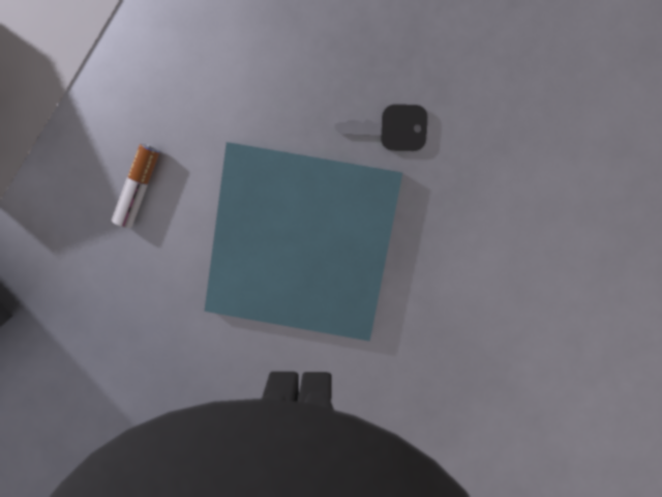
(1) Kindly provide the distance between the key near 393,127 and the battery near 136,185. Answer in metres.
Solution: 0.136
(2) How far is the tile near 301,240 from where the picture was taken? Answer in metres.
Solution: 0.271
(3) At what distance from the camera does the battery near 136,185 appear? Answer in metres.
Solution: 0.268
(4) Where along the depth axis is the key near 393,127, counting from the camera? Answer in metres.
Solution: 0.263
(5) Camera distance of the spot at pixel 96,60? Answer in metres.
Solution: 0.268
